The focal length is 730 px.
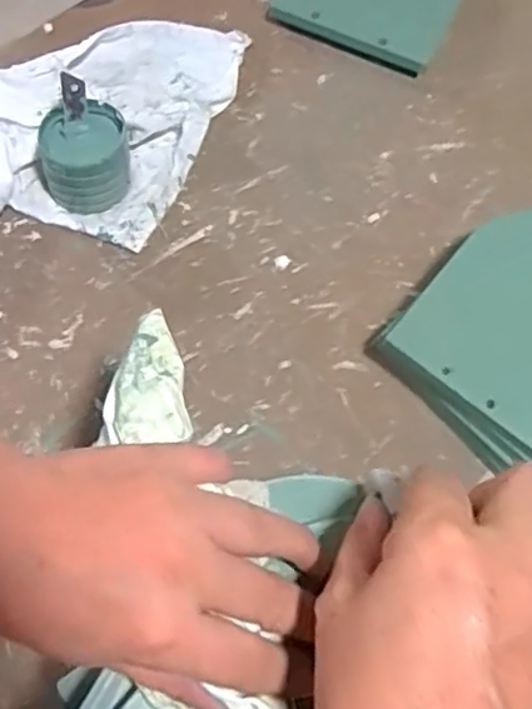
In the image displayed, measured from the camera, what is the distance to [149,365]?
32.9 centimetres

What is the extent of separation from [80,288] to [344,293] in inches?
7.77

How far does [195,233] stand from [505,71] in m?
0.324

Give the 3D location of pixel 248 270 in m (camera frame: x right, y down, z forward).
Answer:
(-0.016, -0.068, 0.550)

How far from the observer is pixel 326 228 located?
57.3 centimetres

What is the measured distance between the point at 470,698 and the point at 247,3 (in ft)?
1.993

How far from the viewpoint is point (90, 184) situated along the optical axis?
1.671 feet

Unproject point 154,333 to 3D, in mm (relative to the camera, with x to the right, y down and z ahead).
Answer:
(-54, -12, 337)

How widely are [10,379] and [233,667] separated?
29.8cm

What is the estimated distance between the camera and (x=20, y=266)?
0.530 meters

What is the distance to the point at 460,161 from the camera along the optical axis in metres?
0.612

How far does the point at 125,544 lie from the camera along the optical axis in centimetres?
25.3

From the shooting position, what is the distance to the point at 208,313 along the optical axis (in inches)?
20.95

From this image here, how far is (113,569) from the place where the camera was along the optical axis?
25.0cm

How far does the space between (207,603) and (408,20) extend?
618mm

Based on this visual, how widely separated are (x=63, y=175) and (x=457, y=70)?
1.218 feet

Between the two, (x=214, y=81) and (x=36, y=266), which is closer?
(x=36, y=266)

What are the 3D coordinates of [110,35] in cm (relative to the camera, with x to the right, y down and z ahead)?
(-13.9, -28.5, 60.0)

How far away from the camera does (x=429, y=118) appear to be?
2.057ft
